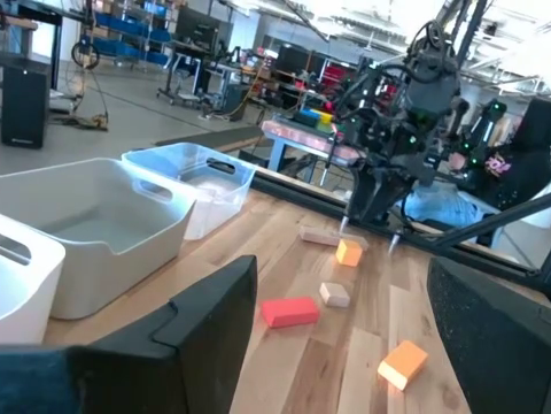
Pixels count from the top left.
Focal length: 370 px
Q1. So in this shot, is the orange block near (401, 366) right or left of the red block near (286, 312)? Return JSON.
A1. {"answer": "right"}

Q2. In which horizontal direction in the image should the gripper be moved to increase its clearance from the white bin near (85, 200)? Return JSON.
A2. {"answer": "right"}

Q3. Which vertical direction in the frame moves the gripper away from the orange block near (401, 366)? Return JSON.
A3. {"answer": "up"}

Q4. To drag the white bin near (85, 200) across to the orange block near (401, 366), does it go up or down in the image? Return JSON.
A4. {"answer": "down"}

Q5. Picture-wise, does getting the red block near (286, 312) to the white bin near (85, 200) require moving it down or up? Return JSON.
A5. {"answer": "up"}

